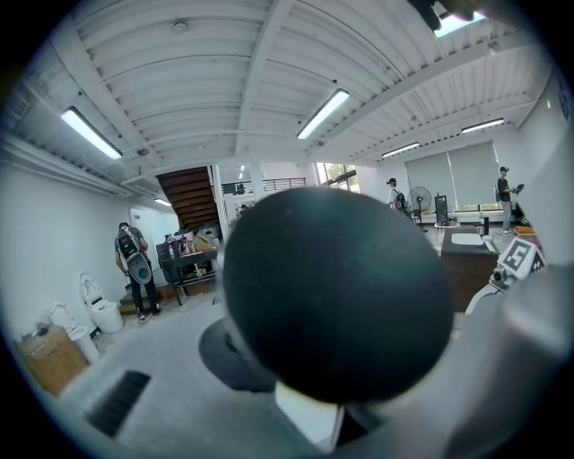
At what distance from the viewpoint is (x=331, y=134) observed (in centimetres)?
251.4

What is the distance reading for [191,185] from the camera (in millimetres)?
3000

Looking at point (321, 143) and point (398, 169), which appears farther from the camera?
point (398, 169)

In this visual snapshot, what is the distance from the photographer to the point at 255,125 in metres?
2.03

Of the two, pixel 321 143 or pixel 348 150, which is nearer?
pixel 321 143

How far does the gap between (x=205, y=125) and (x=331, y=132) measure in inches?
95.39

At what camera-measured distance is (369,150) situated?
11.609 feet

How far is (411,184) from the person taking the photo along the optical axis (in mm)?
4212

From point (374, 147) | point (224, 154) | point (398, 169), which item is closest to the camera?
point (224, 154)

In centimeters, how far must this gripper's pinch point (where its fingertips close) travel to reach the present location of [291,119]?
275.6

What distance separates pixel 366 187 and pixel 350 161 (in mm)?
2390

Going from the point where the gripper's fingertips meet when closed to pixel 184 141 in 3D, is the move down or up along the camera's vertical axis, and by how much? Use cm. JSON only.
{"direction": "up", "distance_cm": 162.2}

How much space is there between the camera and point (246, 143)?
2.57m

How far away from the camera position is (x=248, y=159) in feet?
9.23

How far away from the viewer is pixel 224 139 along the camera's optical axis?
2.20 m

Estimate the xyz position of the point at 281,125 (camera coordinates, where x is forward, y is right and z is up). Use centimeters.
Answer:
(215.2, -17.0, 190.3)

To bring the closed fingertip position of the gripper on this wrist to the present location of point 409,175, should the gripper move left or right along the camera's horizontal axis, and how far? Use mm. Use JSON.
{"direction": "right", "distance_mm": 4748}

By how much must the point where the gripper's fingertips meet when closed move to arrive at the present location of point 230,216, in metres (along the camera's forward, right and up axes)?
(3.741, -1.814, 0.390)

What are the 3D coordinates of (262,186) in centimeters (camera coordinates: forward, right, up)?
(298.0, -63.8, 93.2)

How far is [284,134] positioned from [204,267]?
10.755 ft

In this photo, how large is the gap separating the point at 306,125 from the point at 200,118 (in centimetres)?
164.7

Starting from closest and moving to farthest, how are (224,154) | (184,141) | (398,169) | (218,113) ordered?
(218,113) → (184,141) → (224,154) → (398,169)

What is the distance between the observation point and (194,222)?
3.94 meters

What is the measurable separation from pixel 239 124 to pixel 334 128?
1.89m

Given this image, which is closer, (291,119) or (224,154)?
(291,119)

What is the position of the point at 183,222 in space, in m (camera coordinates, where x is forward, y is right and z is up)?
(3.758, -3.495, 0.161)

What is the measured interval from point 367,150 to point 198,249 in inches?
208.51
